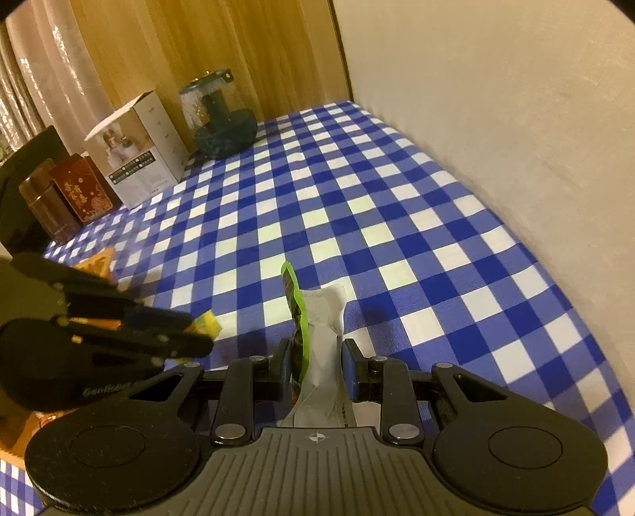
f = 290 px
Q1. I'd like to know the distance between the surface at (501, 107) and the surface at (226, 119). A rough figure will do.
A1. Close to 17 in.

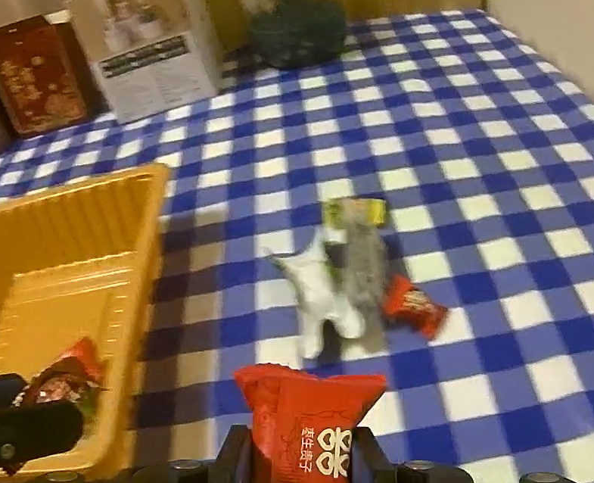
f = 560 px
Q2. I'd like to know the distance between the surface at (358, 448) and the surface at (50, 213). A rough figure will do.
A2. Close to 16 in.

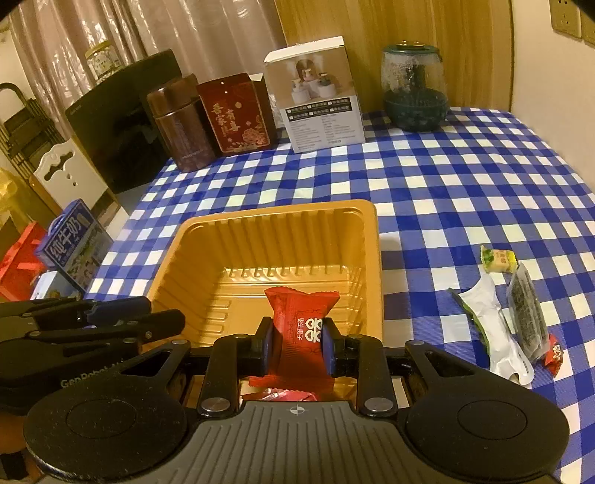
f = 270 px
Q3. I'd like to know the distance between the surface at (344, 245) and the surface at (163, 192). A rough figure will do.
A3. Close to 16 in.

